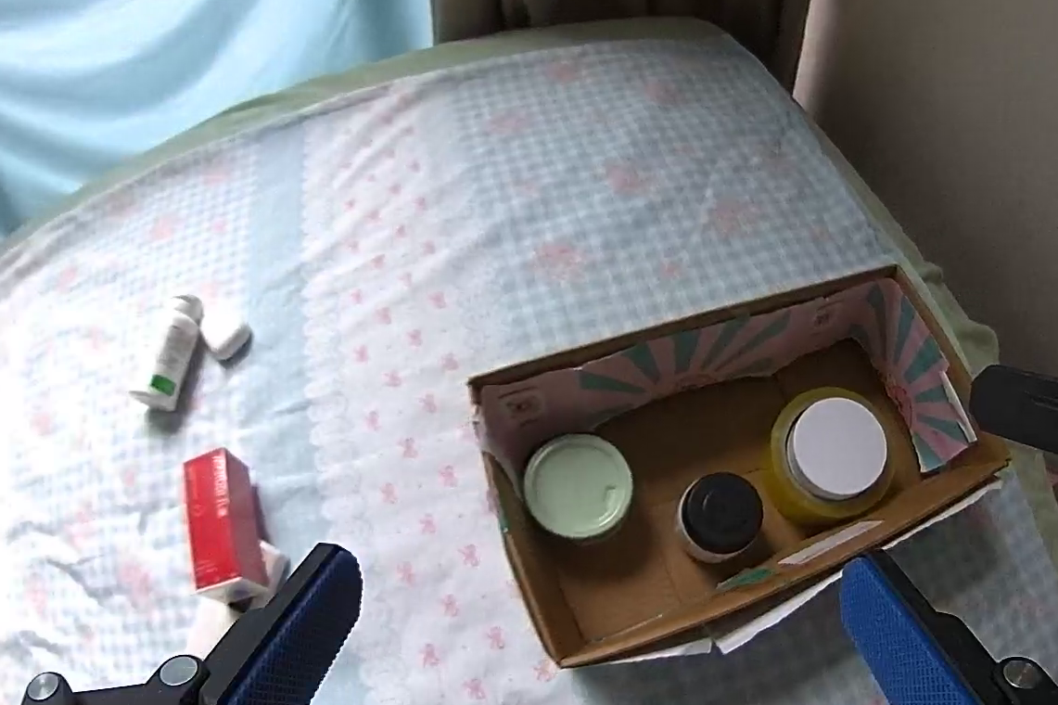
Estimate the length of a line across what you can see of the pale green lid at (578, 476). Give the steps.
True size ≈ 6.9 cm
Endpoints: (578, 434), (578, 539)
Size in pixels = 539 − 434 = 105 px
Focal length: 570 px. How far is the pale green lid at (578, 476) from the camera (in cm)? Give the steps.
Depth = focal length × true size / size in pixels = 570 × 6.9 / 105 = 37.5 cm
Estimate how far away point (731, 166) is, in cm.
55.4
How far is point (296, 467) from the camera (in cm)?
40.4
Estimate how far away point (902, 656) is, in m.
0.082
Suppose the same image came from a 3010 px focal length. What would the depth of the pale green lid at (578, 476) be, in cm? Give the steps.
Depth = focal length × true size / size in pixels = 3010 × 6.9 / 105 = 197.8 cm
